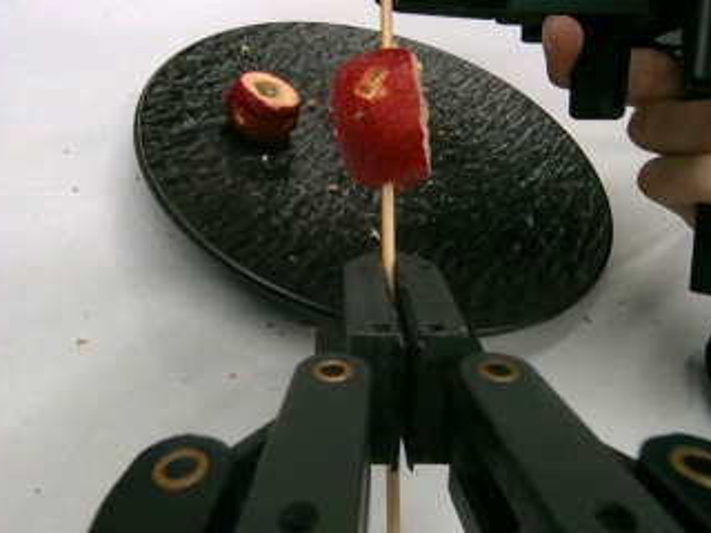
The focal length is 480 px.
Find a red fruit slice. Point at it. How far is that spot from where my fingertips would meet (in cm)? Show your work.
Where the fingertips would meet: at (379, 298), depth ≈ 11.4 cm
Red fruit slice: at (378, 116), depth ≈ 8.3 cm
Forward = object depth - fingertip depth = 8.3 - 11.4 = -3.1 cm
Right of the fingertips ≈ -0.3 cm
Down from the fingertips ≈ -3.3 cm
Total distance = √(forward² + right² + down²) = √((-3.1)² + (-0.3)² + (-3.3)²) = 4.5 cm
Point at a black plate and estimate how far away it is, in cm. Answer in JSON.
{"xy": [489, 223], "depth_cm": 20.7}
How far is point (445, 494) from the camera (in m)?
0.140
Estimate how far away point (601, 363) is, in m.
0.184
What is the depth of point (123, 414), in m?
0.136
